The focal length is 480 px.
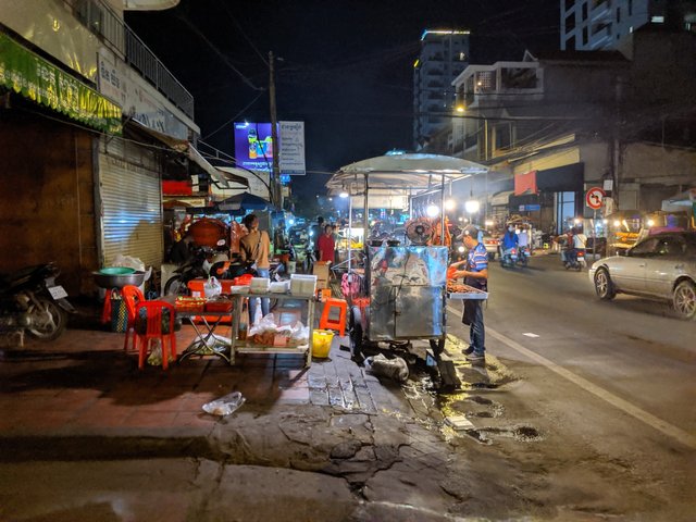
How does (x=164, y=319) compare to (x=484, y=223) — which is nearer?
(x=164, y=319)

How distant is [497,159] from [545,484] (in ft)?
103

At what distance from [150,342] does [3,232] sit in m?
4.82

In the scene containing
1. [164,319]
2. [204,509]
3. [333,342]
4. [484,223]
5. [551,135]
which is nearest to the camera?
[204,509]

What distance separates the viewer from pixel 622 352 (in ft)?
24.3

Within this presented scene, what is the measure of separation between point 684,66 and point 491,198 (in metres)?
14.8

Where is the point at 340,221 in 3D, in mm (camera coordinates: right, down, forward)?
(-350, -1966, 23938)

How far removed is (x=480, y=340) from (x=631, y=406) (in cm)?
218

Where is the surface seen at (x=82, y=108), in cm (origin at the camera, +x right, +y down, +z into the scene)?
(-412, -237, 748)

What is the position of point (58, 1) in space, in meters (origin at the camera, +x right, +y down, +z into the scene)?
(-5.10, -4.56, 8.50)

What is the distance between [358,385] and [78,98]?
19.8ft

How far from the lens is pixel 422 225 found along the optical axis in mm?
8234

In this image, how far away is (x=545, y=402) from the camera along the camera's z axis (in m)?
5.52

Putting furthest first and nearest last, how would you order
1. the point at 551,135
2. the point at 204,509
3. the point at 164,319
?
the point at 551,135, the point at 164,319, the point at 204,509

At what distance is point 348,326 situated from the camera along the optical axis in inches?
304

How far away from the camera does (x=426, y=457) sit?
13.5 feet

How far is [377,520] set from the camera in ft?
10.6

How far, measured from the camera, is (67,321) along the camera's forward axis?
7789 mm

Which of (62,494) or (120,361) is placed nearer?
(62,494)

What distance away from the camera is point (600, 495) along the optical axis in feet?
11.9

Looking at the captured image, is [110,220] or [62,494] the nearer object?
[62,494]

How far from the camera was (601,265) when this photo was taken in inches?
497

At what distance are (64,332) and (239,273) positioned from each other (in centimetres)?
297
